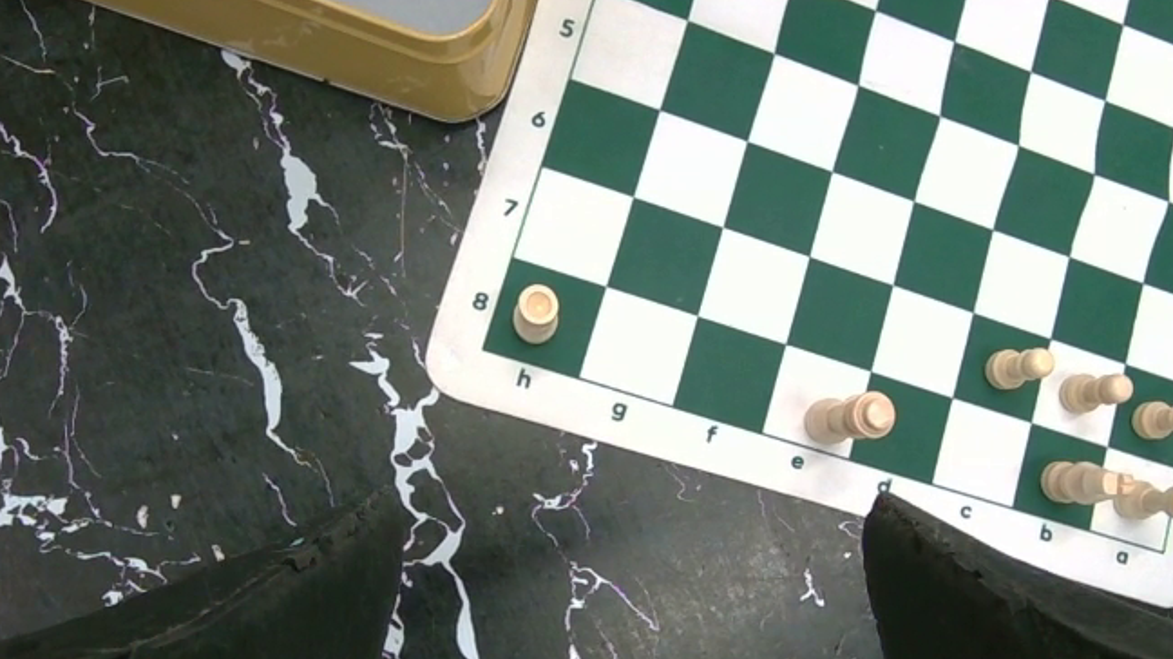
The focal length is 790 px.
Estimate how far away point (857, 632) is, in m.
0.308
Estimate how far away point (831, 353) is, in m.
0.311
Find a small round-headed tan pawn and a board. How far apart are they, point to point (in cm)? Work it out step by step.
Small round-headed tan pawn: pixel (1010, 370), depth ≈ 31.3 cm
Board: pixel (846, 180), depth ≈ 31.6 cm
Gap in the image plane ≈ 10.1 cm
Depth gap = 31.6 - 31.3 = 0.3 cm
Straight-line distance = √(gap in the image plane² + depth gap²) = √(10.1² + 0.3²) = 10.1 cm
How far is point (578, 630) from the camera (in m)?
0.291
